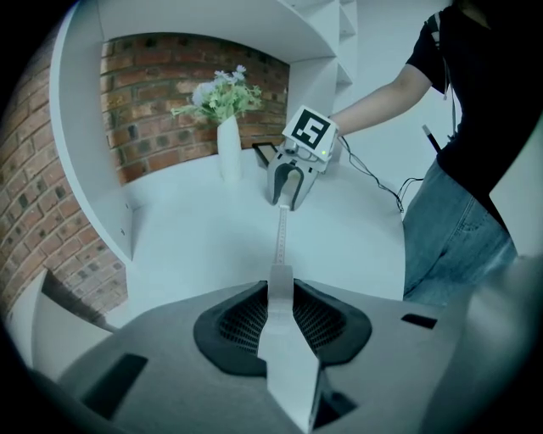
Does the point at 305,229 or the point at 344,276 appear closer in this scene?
the point at 344,276

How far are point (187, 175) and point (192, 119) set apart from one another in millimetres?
204

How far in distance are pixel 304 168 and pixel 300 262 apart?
176 millimetres

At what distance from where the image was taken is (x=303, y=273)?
0.560 feet

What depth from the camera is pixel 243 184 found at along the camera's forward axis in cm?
39.6

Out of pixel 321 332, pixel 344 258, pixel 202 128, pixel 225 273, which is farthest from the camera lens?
pixel 202 128

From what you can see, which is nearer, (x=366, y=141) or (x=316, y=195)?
(x=316, y=195)

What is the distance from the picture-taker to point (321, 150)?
0.191 m

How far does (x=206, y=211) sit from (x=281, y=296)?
9.97 inches

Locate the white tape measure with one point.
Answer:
(287,364)

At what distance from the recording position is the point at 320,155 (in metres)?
0.197

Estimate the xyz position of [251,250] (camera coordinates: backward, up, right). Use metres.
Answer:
(-0.199, -0.053, -0.038)

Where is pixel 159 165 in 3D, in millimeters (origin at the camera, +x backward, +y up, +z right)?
(-326, 174, -385)

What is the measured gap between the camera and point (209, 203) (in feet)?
0.995

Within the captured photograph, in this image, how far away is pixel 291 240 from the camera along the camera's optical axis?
0.726 feet

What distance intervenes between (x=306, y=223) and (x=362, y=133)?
702 mm

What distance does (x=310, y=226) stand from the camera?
0.252 metres

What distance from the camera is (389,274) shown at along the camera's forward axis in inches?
6.37
